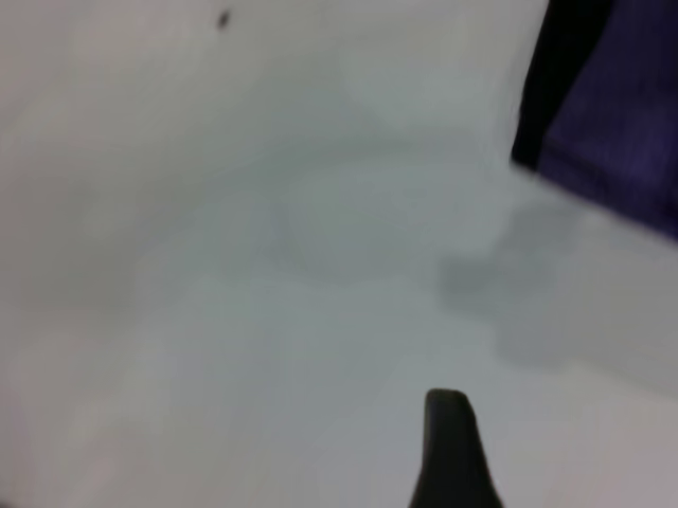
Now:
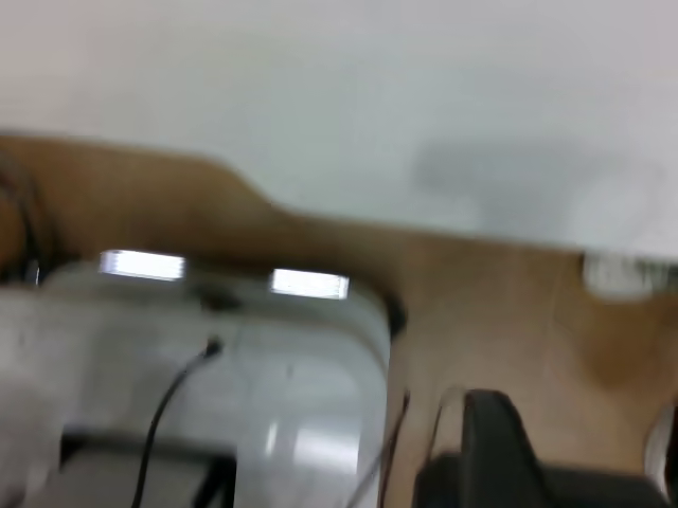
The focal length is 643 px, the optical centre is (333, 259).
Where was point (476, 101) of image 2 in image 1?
out of view
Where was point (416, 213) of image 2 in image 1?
out of view
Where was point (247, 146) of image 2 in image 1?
out of view
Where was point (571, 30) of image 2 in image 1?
out of view
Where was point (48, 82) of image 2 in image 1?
[65, 450]
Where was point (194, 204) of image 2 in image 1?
out of view
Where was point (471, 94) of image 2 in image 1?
out of view
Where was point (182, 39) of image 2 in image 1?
[236, 455]
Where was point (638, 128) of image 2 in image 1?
out of view
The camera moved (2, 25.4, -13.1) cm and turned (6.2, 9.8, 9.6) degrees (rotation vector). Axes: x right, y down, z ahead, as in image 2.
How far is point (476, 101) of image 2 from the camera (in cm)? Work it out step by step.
Same point in image 1: out of view, so can't triangulate
Depth ≈ 38.0 cm
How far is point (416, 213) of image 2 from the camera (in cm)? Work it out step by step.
Same point in image 1: out of view, so can't triangulate
Depth ≈ 39.5 cm
